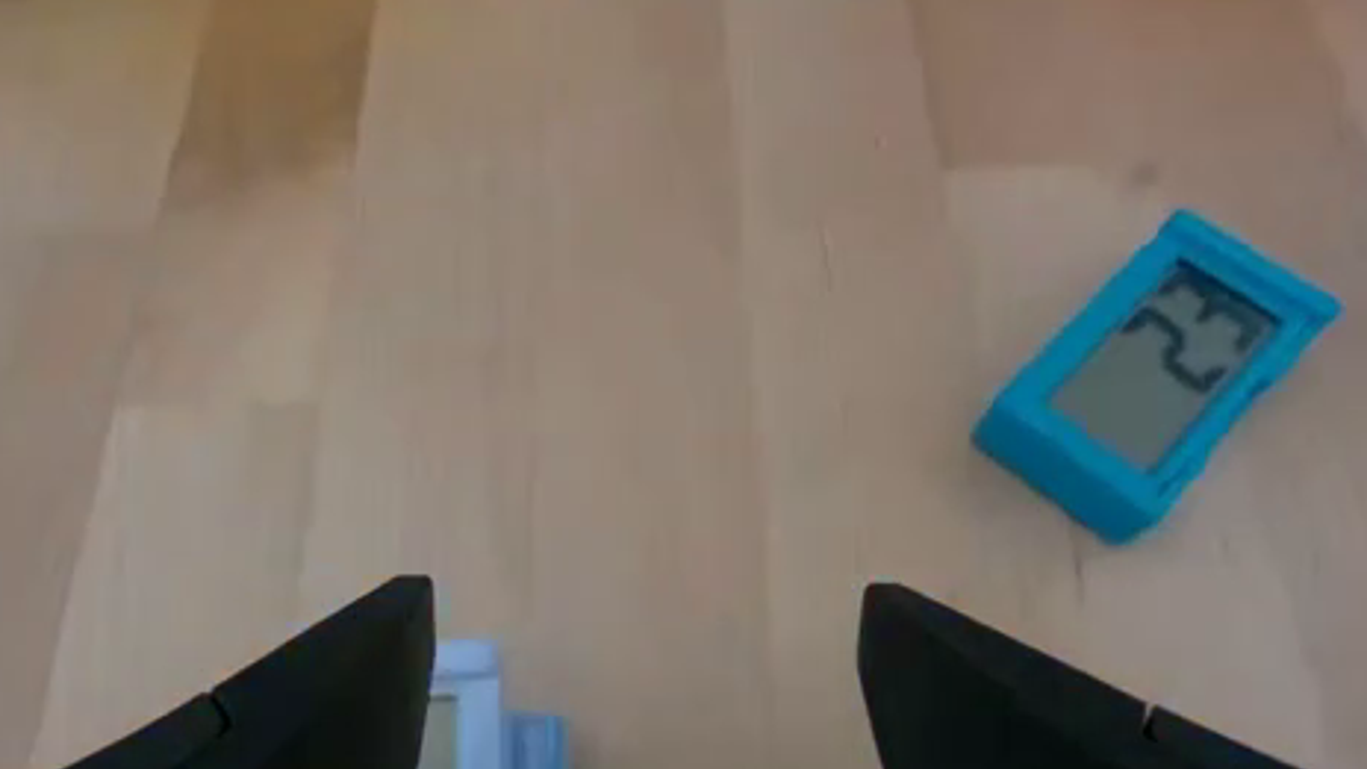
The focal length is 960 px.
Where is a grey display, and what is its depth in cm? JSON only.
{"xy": [1165, 366], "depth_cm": 18.0}
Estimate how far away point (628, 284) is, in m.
0.213
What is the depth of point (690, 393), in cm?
20.0
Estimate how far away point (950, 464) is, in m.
0.189
